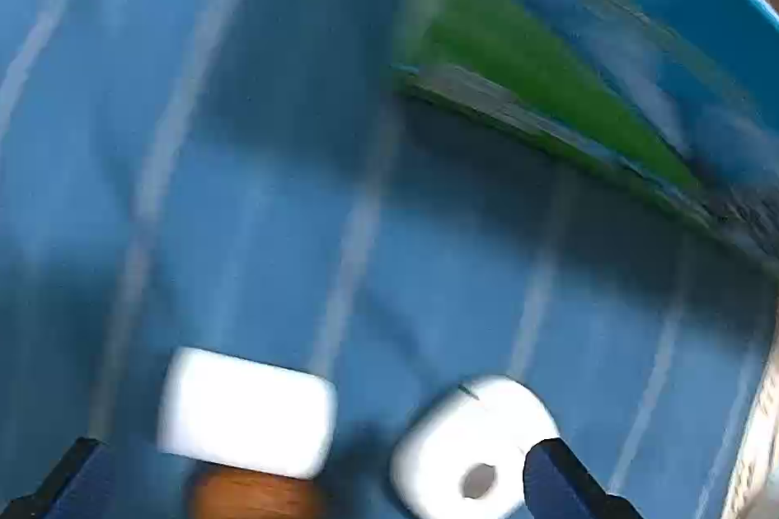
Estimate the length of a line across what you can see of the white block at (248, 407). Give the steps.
Actual size ≈ 3.5 cm
Endpoints: (235, 467), (259, 362)
Apparent size = sqrt((259 - 235)^2 + (467 - 362)^2) = 108 px
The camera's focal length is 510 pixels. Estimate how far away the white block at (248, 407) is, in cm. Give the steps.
Depth = focal length * actual size / apparent size = 510 * 3.5 / 108 = 16.5 cm
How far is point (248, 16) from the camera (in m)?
0.186
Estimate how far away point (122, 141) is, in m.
0.185
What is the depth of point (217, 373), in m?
0.154
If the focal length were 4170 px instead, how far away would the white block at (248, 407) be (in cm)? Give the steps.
Depth = focal length * actual size / apparent size = 4170 * 3.5 / 108 = 135.1 cm
